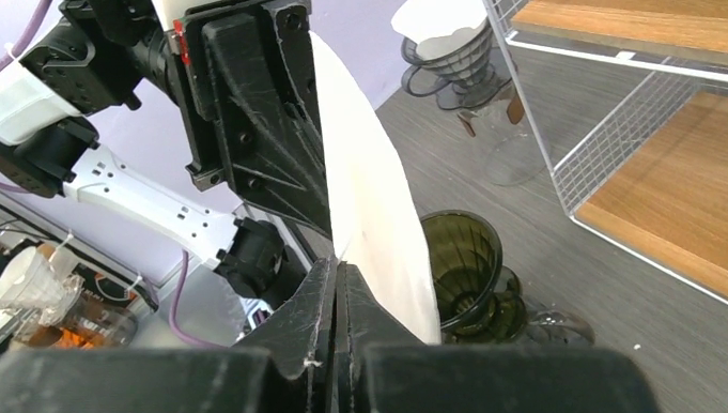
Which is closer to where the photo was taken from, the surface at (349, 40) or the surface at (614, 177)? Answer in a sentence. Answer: Comparing how far the surface at (349, 40) and the surface at (614, 177) are from the camera, the nearer is the surface at (614, 177).
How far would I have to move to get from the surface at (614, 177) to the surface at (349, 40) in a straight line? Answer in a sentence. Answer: From the surface at (614, 177) to the surface at (349, 40) it is 20.4 inches.
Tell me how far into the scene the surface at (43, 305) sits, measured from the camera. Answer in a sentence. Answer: Along the camera's viewing axis, the surface at (43, 305) is 29.2 inches out.
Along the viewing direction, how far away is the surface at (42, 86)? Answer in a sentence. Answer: The scene depth at the surface at (42, 86) is 14.2 inches.
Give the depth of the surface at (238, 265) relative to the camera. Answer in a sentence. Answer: The z-distance from the camera to the surface at (238, 265) is 21.9 inches.
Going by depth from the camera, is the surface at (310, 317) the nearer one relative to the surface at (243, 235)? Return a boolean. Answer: true
